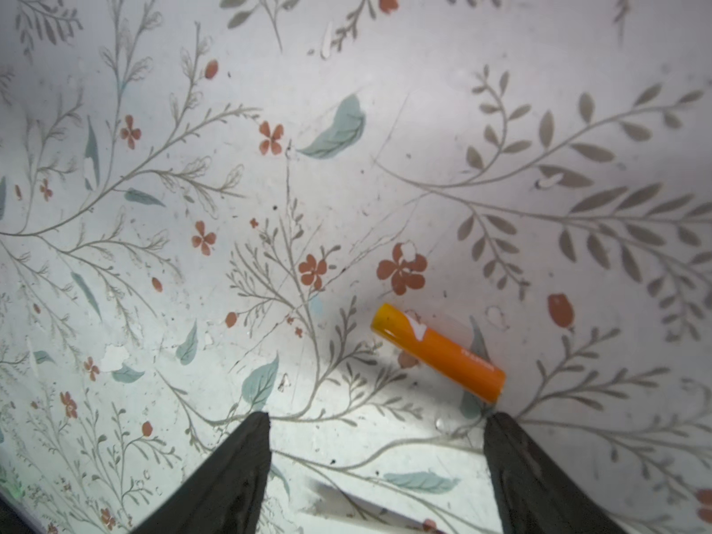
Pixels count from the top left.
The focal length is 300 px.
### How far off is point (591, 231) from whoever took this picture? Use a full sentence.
From where the picture was taken, point (591, 231) is about 3.0 inches away.

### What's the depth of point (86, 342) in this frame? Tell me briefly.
In camera coordinates, point (86, 342) has a depth of 7.8 inches.

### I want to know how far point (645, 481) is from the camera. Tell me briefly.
Looking through the camera, point (645, 481) is about 3.1 inches away.

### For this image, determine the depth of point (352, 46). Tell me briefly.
Measured from the camera, point (352, 46) is 3.8 inches away.

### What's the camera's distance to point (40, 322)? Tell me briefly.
The depth of point (40, 322) is 8.6 inches.

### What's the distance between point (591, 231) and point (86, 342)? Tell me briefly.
The straight-line distance between point (591, 231) and point (86, 342) is 10.4 inches.

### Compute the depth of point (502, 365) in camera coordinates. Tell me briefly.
By my estimate, point (502, 365) is 3.6 inches from the camera.

